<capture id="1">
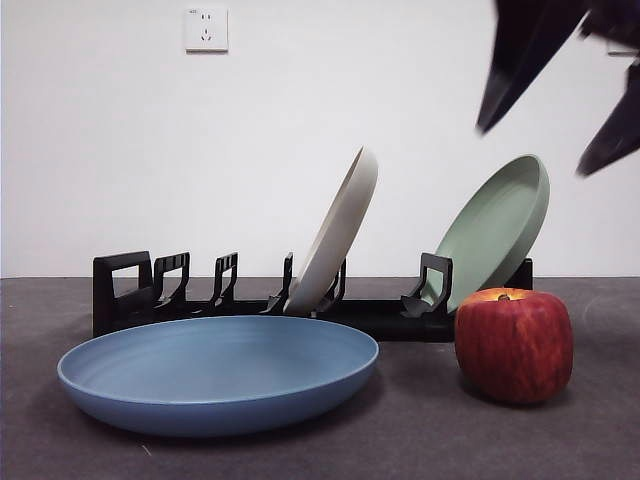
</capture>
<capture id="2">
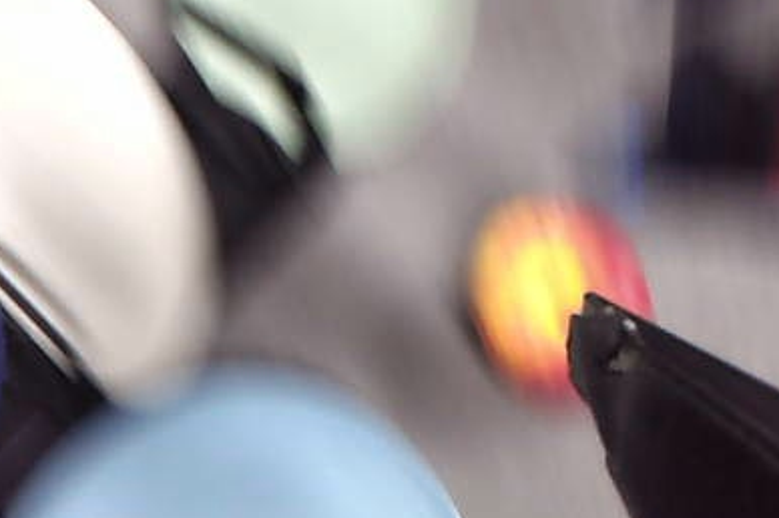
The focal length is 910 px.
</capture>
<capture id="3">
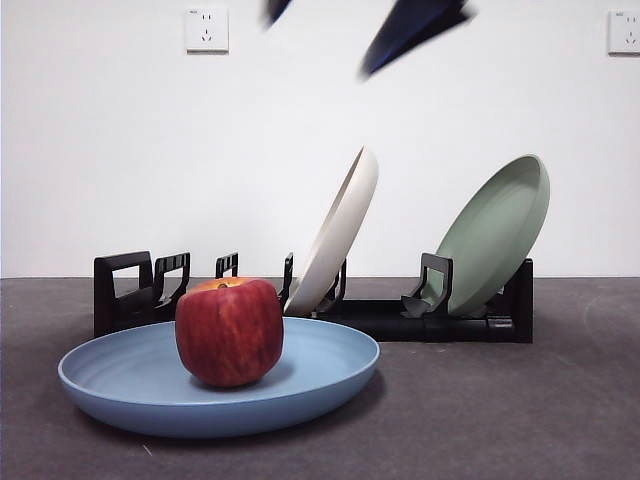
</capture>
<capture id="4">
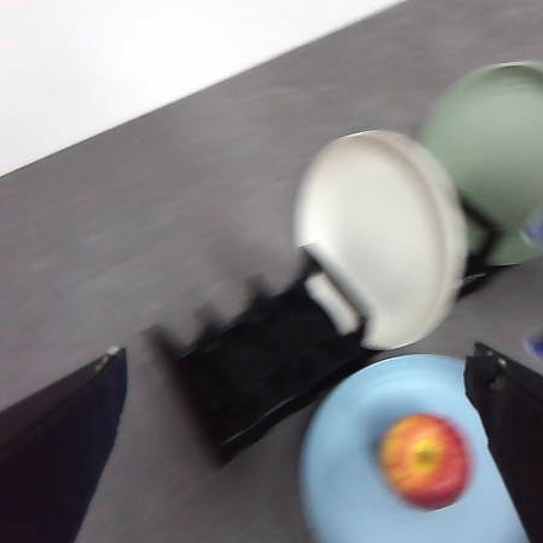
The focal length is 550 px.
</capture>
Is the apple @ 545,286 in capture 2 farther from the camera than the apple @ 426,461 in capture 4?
no
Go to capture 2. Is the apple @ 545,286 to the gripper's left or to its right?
right
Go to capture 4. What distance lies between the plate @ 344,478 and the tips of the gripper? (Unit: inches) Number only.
15.6
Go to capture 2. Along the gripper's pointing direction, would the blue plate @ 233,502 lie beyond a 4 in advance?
yes
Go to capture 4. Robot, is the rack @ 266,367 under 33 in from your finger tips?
yes
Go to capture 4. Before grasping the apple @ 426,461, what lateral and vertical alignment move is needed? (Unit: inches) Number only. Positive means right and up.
(3.9, -9.1)
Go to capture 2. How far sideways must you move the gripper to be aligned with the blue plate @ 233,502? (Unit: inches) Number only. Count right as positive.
-1.0
